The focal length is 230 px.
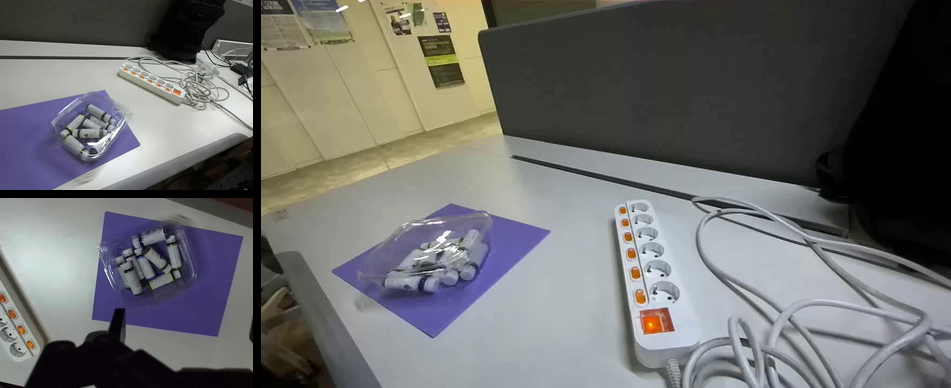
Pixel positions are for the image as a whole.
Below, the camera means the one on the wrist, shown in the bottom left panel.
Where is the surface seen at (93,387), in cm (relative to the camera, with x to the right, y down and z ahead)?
(-8.9, 25.6, 64.7)

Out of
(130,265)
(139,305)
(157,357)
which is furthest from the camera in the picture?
(157,357)

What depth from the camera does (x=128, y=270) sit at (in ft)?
1.714

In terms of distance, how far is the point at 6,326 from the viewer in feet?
1.855

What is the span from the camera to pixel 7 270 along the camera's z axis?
56.5 centimetres

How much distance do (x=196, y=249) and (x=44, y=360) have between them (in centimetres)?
49.9

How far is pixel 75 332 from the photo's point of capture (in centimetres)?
60.4

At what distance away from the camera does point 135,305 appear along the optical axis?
57.6 centimetres

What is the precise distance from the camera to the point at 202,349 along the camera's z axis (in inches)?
24.06

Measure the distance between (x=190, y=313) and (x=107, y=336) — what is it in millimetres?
495

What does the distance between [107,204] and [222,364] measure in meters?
0.504

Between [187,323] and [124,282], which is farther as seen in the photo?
[187,323]

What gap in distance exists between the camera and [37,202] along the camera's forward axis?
0.523 m

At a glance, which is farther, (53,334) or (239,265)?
(53,334)

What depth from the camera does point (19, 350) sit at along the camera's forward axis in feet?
1.947

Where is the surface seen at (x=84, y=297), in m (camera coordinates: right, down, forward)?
(-0.101, 0.010, 0.578)

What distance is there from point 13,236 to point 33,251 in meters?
0.053
